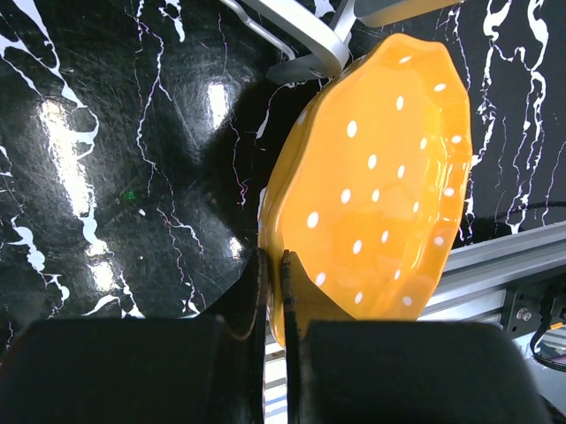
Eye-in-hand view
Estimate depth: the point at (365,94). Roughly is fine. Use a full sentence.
The estimated depth of the point at (365,94) from the camera is 0.17 m.

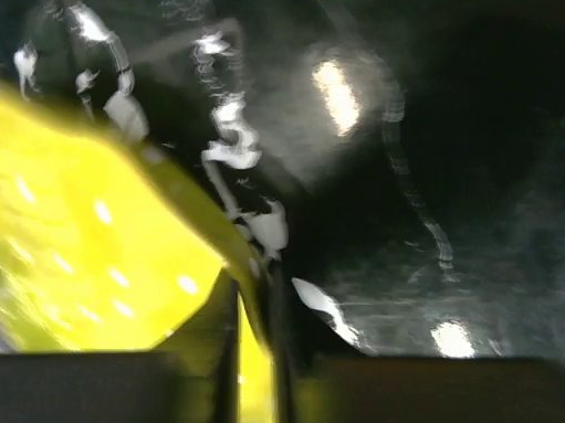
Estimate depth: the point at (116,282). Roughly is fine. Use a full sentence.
The estimated depth of the point at (116,282) from the camera is 0.19 m.

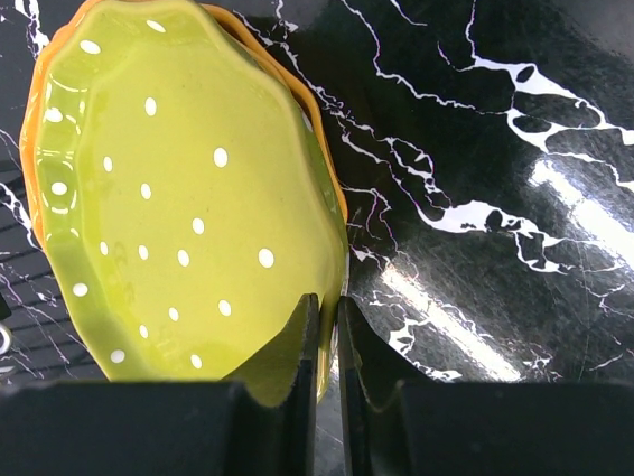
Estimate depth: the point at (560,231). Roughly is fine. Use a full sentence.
The estimated depth of the point at (560,231) from the camera is 0.19 m.

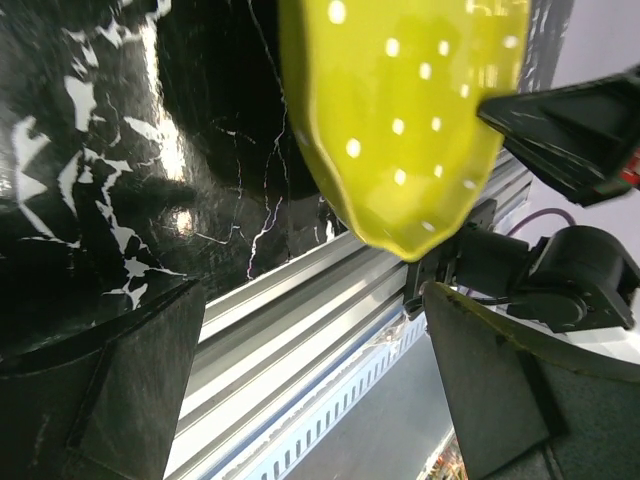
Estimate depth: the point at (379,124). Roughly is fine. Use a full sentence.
The estimated depth of the point at (379,124) from the camera is 0.19 m.

